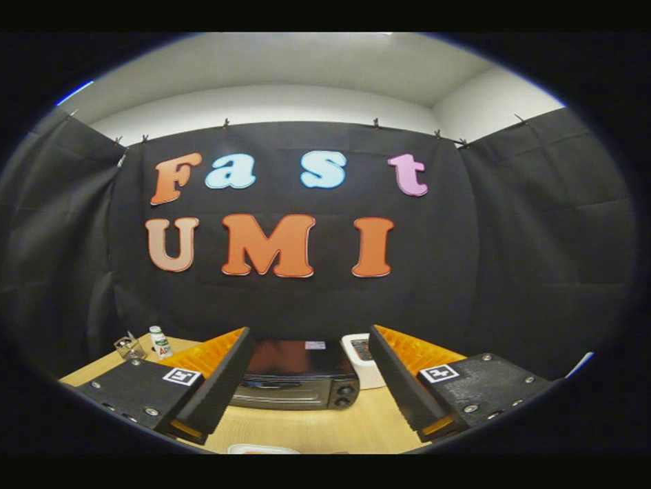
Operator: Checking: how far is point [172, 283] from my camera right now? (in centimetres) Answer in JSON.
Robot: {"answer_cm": 84.7}
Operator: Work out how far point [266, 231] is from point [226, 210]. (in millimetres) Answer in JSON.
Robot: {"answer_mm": 216}
